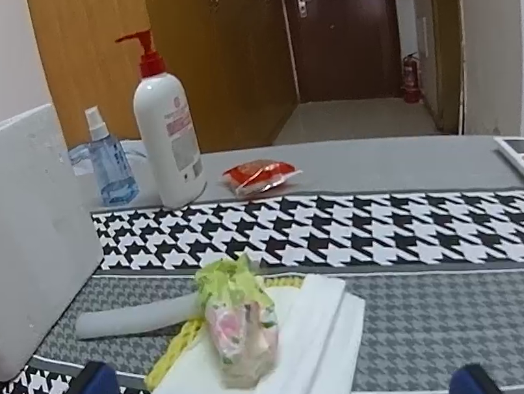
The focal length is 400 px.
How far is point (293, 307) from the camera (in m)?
0.247
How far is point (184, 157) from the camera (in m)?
0.420
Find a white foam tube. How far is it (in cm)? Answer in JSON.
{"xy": [161, 314], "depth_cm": 26.5}
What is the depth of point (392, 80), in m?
3.498
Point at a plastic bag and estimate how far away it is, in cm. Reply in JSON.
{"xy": [259, 176], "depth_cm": 41.2}
